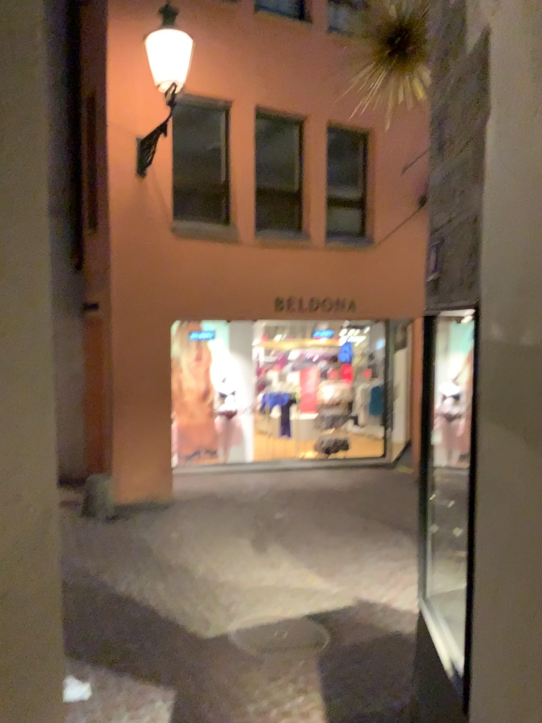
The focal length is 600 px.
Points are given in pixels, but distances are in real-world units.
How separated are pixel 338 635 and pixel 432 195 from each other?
3.08 m

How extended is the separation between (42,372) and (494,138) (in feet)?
4.72

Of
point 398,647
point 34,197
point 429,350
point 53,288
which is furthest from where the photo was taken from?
point 398,647

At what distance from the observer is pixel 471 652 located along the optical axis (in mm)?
1925

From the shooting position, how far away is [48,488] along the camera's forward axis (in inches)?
66.7

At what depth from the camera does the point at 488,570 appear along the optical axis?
1.82m

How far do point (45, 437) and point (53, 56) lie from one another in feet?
3.54

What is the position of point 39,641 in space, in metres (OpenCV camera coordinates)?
(-0.63, 0.79, 1.66)

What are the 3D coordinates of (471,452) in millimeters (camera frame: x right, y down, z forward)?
(658, 321, 1965)

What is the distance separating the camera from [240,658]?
3812 mm

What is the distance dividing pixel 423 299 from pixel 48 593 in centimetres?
190

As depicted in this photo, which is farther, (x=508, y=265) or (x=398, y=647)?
(x=398, y=647)

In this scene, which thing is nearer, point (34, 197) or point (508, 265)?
point (34, 197)

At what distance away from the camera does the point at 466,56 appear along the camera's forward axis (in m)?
2.15

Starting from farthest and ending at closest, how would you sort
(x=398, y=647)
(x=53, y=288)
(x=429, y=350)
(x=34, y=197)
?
(x=398, y=647), (x=429, y=350), (x=53, y=288), (x=34, y=197)

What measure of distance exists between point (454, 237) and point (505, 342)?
30.2 inches

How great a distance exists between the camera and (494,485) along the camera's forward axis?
6.00 feet

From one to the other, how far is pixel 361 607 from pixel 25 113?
4220 mm

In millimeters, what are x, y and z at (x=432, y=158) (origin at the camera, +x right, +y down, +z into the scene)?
(693, -835, 2574)

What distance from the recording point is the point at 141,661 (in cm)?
369

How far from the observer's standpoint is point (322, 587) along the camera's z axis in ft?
16.2

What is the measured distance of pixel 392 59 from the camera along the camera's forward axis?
3900mm
